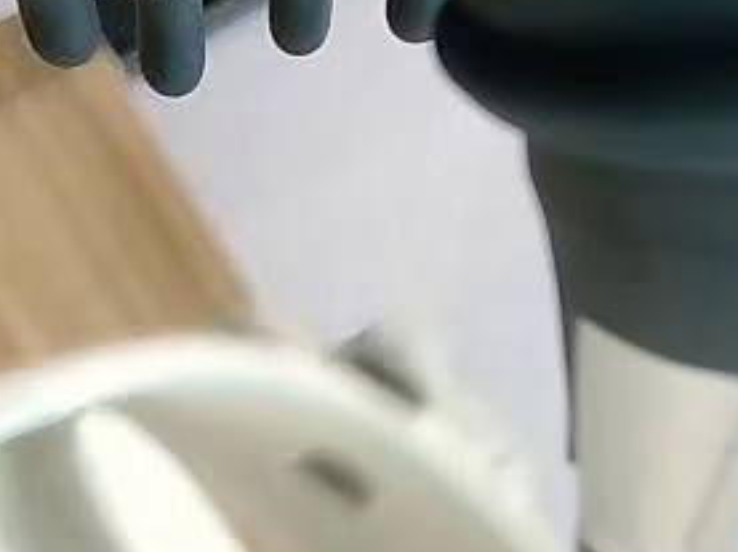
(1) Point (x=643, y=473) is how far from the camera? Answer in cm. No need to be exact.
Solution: About 8 cm.
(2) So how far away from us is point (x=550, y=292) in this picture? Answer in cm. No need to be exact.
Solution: About 27 cm.
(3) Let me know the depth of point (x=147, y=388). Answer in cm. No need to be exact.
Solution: About 11 cm.
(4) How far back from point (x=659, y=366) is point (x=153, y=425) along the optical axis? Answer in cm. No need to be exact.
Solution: About 4 cm.
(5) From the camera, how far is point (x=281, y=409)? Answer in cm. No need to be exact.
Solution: About 12 cm.
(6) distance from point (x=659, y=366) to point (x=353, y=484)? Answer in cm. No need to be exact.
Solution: About 9 cm.
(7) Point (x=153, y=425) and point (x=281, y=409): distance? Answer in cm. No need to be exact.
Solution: About 2 cm.
